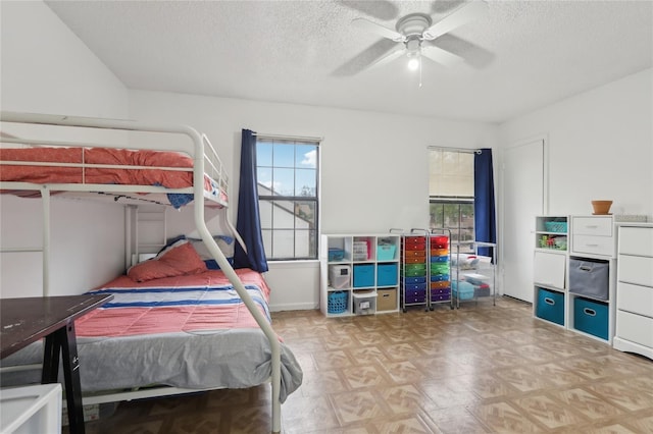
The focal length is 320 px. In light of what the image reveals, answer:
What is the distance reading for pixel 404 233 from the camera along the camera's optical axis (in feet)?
13.3

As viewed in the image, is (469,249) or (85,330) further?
(469,249)

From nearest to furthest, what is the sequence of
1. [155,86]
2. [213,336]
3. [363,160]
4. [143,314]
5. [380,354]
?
[213,336], [143,314], [380,354], [155,86], [363,160]

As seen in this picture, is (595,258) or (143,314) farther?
(595,258)

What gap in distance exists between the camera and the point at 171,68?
10.1 feet

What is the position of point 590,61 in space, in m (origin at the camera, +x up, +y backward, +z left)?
(1.39, -2.86, -2.36)

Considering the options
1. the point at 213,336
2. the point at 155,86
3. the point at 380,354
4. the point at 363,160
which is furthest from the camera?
the point at 363,160

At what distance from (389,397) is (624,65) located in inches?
141

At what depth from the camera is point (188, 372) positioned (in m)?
1.55

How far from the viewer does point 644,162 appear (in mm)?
3027

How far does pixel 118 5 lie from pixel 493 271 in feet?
15.5

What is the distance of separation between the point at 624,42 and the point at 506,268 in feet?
9.81

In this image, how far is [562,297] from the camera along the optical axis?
3385 millimetres

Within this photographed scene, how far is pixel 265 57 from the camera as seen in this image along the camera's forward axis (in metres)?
2.83

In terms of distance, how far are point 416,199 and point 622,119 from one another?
2239mm

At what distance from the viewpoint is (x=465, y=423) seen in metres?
1.80

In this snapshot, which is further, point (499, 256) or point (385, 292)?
point (499, 256)

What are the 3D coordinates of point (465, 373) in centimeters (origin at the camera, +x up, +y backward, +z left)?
(-116, -238, -104)

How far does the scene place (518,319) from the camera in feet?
11.9

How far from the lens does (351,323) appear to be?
3.49m

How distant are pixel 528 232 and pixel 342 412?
363 cm

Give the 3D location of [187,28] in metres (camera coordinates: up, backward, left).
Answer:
(1.42, -2.41, 1.05)

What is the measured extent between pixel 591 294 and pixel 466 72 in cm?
245
